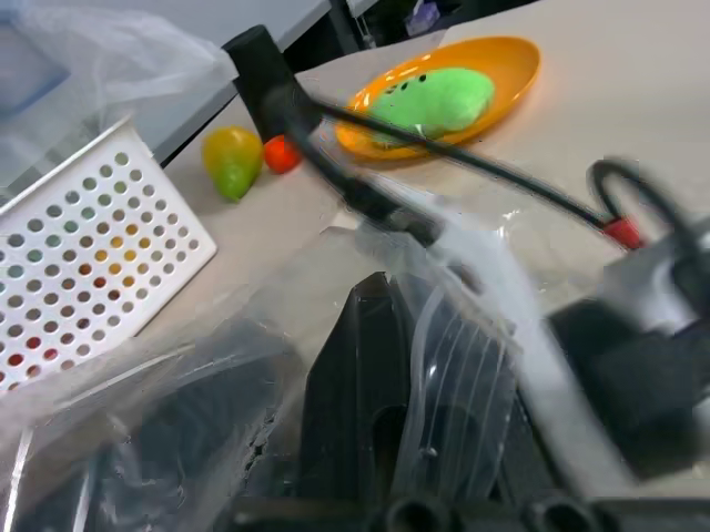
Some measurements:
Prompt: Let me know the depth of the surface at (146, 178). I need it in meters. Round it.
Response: Approx. 0.35 m

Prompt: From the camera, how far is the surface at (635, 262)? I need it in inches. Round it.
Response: Approx. 4 in

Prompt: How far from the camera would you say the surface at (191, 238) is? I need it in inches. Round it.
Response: Approx. 15 in

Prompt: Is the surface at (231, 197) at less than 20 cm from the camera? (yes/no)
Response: No

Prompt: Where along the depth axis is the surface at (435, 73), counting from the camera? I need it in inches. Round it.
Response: Approx. 14 in

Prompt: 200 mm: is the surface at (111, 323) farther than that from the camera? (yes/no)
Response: Yes

